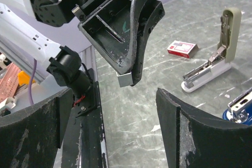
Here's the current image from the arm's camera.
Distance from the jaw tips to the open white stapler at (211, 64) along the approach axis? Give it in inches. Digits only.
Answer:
5.8
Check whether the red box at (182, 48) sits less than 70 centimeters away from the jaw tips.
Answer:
Yes
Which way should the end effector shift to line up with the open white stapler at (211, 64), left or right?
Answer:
right
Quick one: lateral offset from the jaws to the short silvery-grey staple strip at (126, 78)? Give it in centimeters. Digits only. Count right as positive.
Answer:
1.1
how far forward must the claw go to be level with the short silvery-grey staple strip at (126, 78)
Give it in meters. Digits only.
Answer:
0.013
